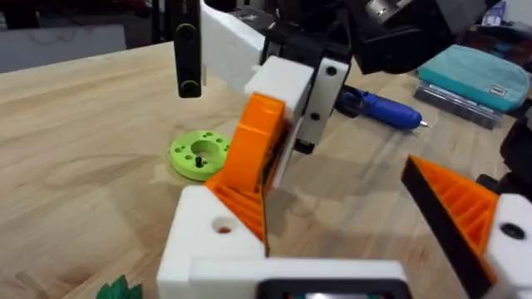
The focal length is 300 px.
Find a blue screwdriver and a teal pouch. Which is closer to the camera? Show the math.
Blue screwdriver: pixel (357, 102), depth ≈ 61.0 cm
Teal pouch: pixel (466, 71), depth ≈ 71.3 cm
Compare the depths: 61.0 < 71.3
Answer: blue screwdriver
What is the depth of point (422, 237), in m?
0.387
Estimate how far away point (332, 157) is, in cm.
48.6
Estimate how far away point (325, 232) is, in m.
0.362
